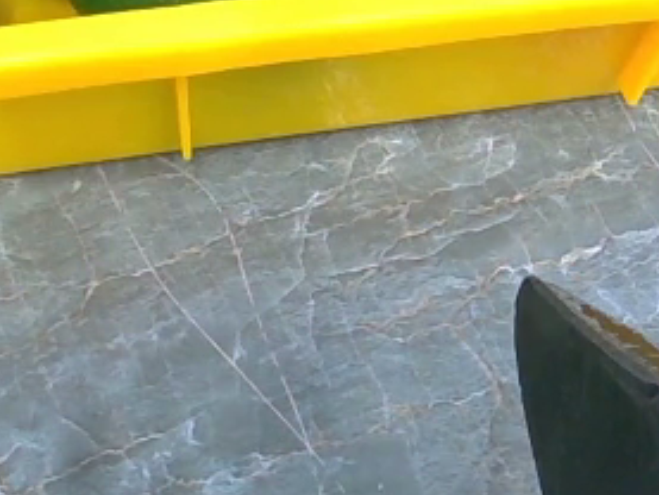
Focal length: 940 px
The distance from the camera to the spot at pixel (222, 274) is 23.8 cm.
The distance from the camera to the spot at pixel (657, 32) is 23.8 cm.
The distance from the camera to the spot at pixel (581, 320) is 12.9 cm.
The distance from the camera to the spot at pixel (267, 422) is 22.1 cm.
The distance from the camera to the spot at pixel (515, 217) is 25.4 cm.
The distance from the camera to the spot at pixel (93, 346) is 22.6 cm.
